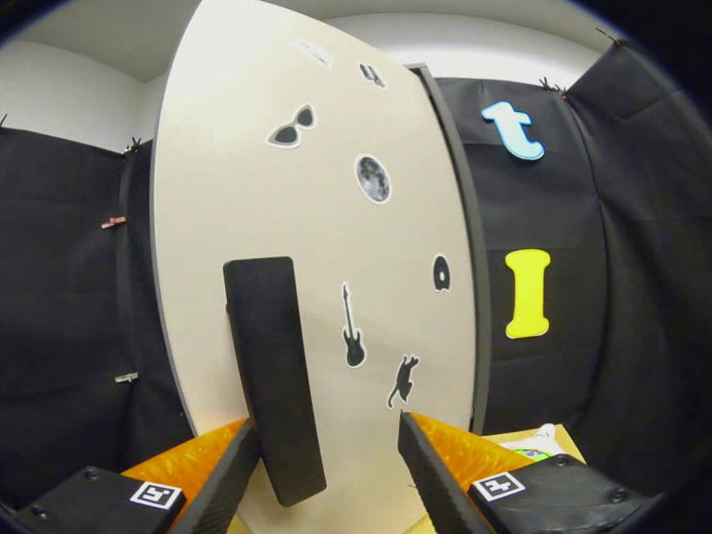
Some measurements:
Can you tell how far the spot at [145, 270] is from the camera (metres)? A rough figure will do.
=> In camera coordinates, the spot at [145, 270] has a depth of 0.94 metres.
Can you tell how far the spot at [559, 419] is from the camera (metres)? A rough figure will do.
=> In camera coordinates, the spot at [559, 419] has a depth of 0.81 metres.
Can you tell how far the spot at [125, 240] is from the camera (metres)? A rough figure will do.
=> In camera coordinates, the spot at [125, 240] has a depth of 0.94 metres.
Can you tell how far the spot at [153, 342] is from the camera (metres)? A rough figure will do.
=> In camera coordinates, the spot at [153, 342] has a depth of 0.90 metres.
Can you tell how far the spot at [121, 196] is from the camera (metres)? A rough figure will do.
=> In camera coordinates, the spot at [121, 196] has a depth of 0.97 metres.
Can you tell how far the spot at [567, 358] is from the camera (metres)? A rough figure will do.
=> In camera coordinates, the spot at [567, 358] has a depth of 0.84 metres.
